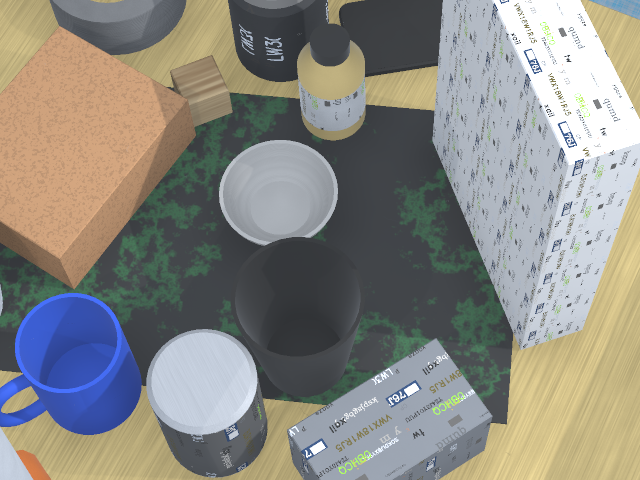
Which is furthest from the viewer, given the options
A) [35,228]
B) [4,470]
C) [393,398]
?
[35,228]

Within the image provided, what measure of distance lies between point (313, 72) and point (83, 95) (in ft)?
0.592

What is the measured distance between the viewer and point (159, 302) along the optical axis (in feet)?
3.566

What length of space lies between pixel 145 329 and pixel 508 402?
277 millimetres

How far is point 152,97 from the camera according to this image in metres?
1.097

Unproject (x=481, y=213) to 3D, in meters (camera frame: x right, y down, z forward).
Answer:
(0.119, -0.019, 1.047)

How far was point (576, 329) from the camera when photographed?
41.70 inches

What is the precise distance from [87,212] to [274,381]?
0.187 m

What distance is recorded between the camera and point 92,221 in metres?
1.059

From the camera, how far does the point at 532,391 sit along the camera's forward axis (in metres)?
1.048

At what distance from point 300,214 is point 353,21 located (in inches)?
7.15

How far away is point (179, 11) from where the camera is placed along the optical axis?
3.904 feet

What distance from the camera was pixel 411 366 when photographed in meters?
0.973

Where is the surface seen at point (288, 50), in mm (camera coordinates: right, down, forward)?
(-25, -149, 1121)

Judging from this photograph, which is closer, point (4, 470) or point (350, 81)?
point (4, 470)

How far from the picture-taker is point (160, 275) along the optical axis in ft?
3.597

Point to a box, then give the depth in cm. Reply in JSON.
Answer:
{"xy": [395, 424], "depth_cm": 95.6}

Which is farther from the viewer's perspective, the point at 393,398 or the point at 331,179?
the point at 331,179
